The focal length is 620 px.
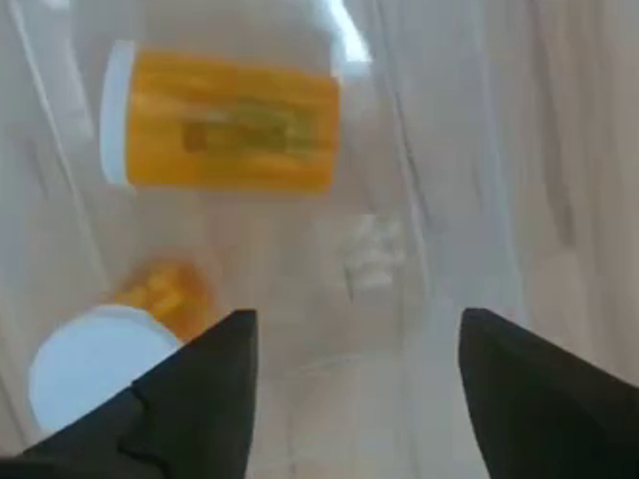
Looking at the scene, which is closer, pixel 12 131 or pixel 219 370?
pixel 219 370

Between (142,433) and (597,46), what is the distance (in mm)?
213

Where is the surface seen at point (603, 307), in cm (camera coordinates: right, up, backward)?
(10.9, -2.6, -24.2)

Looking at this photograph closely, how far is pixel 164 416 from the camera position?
6.6 centimetres

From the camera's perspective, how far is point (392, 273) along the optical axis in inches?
9.28

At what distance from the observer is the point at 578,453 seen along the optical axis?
0.070 metres

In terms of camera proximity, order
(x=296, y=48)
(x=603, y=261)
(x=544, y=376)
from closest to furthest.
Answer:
(x=544, y=376)
(x=296, y=48)
(x=603, y=261)

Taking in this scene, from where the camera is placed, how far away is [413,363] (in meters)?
0.245

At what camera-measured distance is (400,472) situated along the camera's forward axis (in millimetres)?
256

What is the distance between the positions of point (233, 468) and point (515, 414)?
39mm

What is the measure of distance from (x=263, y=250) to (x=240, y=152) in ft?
0.185

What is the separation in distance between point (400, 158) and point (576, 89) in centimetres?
6.7

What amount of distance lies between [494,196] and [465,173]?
0.014 metres

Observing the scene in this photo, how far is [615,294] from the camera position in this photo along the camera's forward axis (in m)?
0.241

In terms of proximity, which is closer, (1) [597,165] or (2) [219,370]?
(2) [219,370]

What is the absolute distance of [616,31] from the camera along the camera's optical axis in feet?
0.713

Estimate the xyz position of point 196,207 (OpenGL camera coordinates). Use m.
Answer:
(-0.045, 0.012, -0.227)

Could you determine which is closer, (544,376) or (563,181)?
(544,376)

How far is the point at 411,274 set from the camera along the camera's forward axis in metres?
0.236

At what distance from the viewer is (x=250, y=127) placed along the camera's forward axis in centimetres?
18.2

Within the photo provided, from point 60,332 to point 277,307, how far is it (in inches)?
3.56

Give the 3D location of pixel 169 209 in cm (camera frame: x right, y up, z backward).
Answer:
(-5.5, 1.1, -22.6)

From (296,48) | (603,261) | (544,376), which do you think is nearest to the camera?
(544,376)
